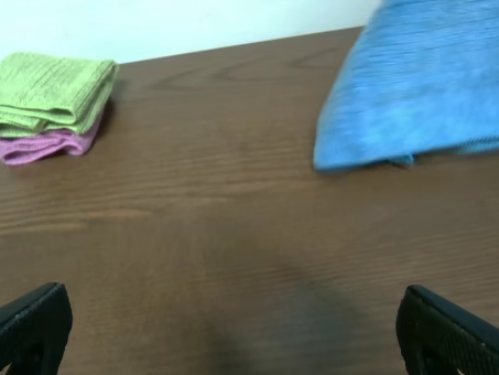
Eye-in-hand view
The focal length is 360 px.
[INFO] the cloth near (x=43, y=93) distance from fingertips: 0.383 meters
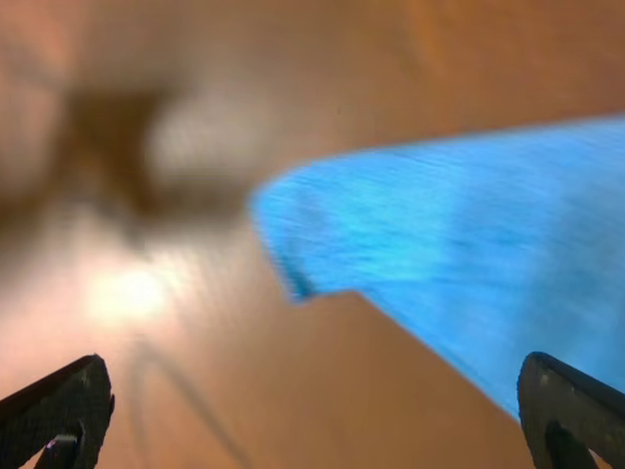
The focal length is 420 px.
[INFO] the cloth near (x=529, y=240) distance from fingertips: 0.163 meters
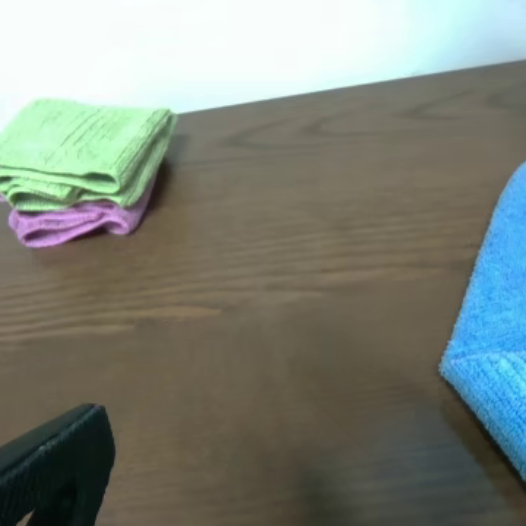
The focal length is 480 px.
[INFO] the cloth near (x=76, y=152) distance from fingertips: 0.382 meters
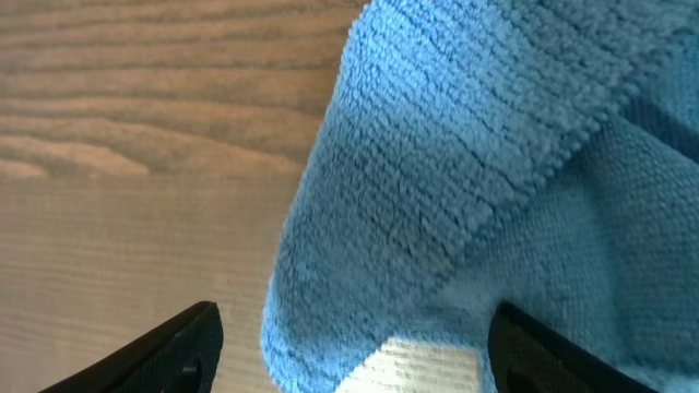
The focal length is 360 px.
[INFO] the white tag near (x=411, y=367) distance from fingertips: 0.044 meters
